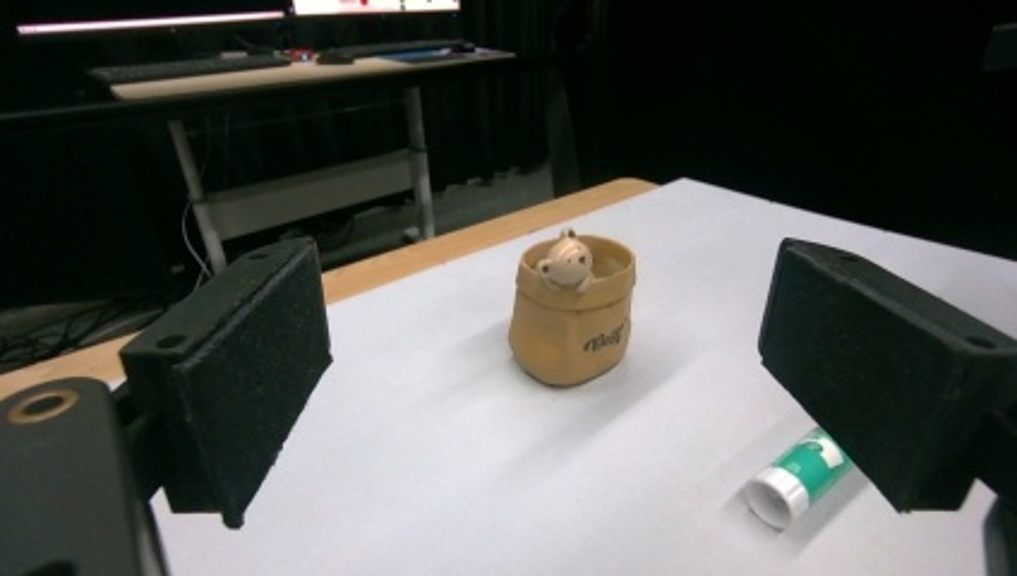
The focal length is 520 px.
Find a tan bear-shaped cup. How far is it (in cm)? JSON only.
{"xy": [569, 327], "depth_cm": 32.7}
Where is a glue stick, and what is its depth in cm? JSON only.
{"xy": [792, 483], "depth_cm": 24.8}
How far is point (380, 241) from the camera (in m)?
2.158
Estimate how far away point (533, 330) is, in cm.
33.9
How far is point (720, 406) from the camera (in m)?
0.331
